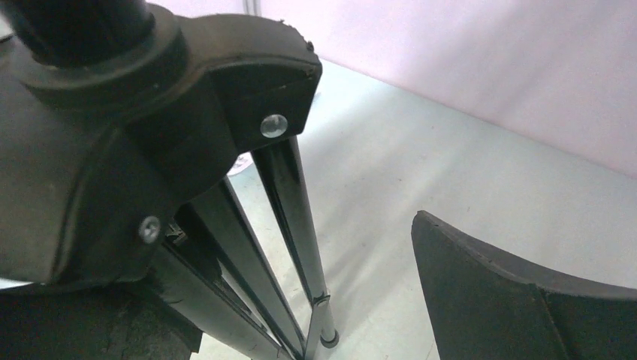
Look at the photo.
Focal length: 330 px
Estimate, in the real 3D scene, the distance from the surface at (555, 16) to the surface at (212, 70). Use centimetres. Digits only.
59
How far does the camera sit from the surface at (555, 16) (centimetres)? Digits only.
47
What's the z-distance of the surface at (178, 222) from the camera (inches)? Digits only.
4
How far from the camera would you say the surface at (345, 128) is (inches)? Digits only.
23
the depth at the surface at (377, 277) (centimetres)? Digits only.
38
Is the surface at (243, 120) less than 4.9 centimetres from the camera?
no
